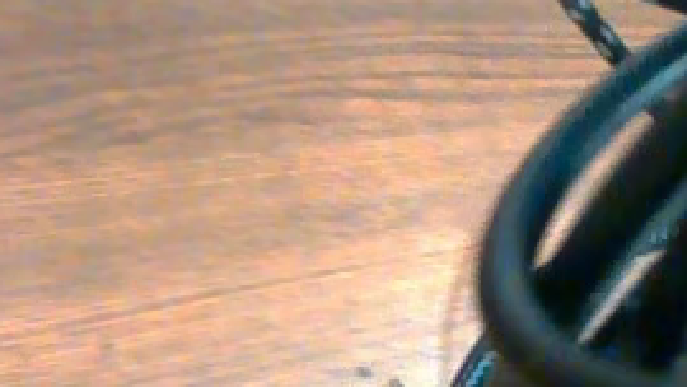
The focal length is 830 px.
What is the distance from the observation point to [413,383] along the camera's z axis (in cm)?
34.7

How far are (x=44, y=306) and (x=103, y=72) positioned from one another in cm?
8.8

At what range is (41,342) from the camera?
299mm

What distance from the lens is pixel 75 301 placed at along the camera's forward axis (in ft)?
1.00

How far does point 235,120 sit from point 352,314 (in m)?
0.09

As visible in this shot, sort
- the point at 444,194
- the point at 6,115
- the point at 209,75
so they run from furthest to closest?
the point at 444,194 → the point at 209,75 → the point at 6,115

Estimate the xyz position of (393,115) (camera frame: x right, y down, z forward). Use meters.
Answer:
(0.023, -0.035, 0.368)

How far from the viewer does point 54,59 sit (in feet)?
1.04

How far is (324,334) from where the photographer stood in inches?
13.28

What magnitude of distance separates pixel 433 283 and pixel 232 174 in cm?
9.8

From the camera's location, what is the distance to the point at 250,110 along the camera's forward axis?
343 millimetres

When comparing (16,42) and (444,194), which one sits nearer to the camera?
(16,42)

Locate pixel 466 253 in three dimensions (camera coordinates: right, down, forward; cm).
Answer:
(5.6, 2.7, 36.9)

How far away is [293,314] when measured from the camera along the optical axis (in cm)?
33.4

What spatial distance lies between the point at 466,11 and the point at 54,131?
193 mm

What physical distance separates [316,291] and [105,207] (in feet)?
0.28

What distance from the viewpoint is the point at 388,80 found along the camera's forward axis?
371mm

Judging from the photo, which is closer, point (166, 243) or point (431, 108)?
point (166, 243)

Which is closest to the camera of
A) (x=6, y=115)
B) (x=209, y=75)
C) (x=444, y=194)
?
(x=6, y=115)

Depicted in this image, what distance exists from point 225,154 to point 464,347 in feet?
0.43

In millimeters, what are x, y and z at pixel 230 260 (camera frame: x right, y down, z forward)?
(-42, 26, 328)

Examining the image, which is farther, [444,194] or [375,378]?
[444,194]

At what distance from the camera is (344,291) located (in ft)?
1.13
